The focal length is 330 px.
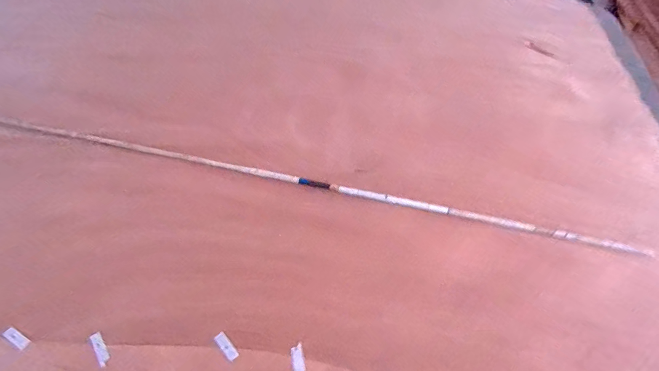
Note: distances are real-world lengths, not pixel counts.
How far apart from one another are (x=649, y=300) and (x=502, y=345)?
0.755ft

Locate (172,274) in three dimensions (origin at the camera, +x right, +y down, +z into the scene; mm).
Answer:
(-248, 140, 519)

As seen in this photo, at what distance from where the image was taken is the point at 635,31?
1909mm

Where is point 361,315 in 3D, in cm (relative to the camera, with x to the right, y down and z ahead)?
(4.7, 19.2, 48.9)

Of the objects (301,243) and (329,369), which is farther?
(301,243)

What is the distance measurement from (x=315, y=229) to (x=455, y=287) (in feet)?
0.777

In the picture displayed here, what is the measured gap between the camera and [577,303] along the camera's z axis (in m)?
0.486

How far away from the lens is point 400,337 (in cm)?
46.8

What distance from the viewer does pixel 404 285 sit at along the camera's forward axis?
506 millimetres

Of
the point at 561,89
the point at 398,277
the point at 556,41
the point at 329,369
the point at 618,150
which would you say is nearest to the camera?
the point at 329,369

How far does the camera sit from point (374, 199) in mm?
594

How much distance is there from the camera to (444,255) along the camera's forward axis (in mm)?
529

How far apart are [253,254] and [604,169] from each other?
663 mm

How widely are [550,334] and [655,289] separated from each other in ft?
0.591

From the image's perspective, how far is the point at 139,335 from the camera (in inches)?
18.54

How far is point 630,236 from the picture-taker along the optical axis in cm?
53.5

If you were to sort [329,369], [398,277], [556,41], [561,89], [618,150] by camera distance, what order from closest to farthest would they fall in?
1. [329,369]
2. [398,277]
3. [618,150]
4. [561,89]
5. [556,41]

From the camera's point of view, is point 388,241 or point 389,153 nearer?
point 388,241

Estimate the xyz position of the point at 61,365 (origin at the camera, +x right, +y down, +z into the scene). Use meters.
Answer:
(-0.369, 0.248, 0.454)

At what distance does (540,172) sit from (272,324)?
0.560 meters

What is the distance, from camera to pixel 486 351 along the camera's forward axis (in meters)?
0.457

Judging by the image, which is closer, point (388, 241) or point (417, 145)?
point (388, 241)

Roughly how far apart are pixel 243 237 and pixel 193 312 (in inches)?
5.14
